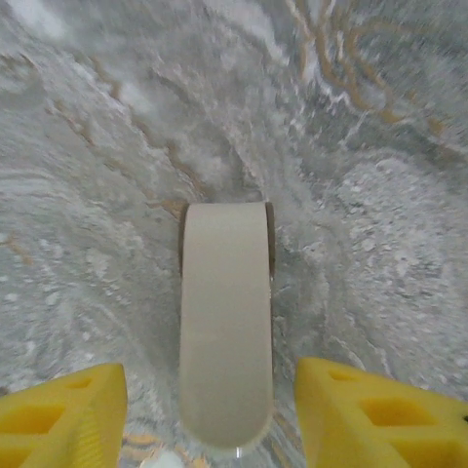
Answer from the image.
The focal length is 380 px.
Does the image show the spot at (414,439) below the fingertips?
yes
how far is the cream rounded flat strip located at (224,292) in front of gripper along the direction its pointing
about 0.009 m
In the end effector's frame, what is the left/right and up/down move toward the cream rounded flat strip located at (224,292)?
right by 0.004 m / up by 0.019 m
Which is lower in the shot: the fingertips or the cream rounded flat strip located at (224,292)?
the fingertips
